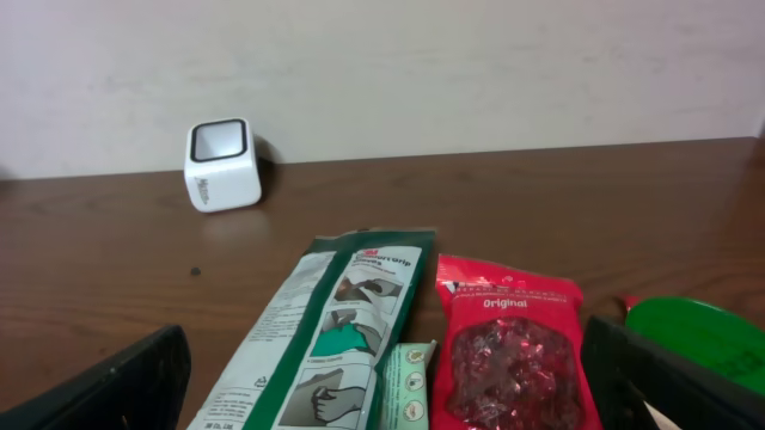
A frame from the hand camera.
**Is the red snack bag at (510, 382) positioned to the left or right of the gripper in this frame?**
right

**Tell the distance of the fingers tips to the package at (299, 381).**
17.0 cm

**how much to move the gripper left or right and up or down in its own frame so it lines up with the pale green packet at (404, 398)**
1.5 cm to the right / 12.7 cm down

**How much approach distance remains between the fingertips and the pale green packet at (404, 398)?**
9.4 cm

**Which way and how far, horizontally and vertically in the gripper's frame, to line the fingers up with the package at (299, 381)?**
5.0 cm to the left / 12.5 cm down

